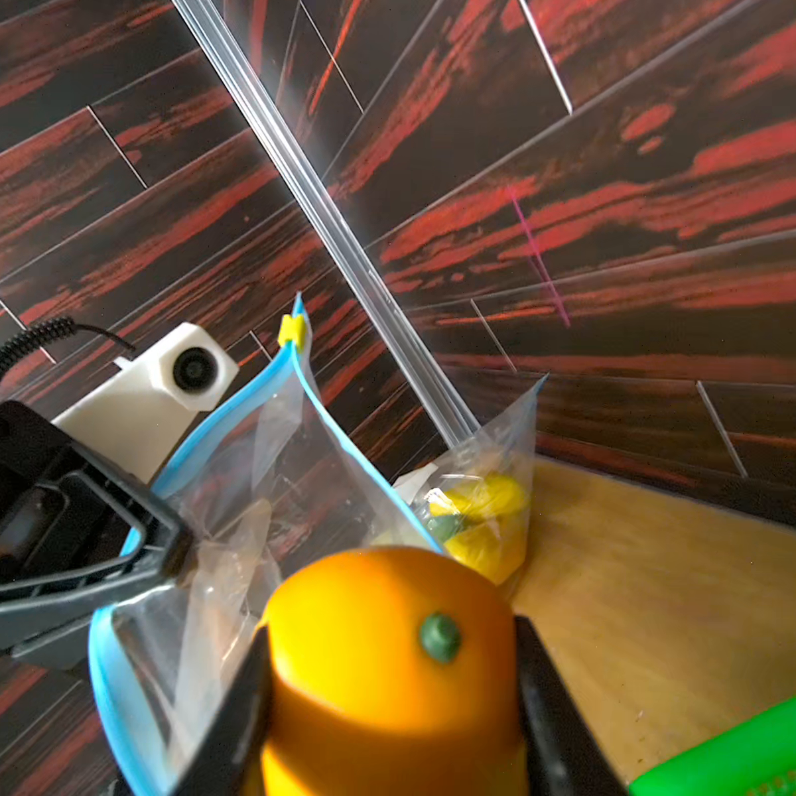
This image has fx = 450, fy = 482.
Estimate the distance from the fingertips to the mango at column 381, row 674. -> 2.4 cm
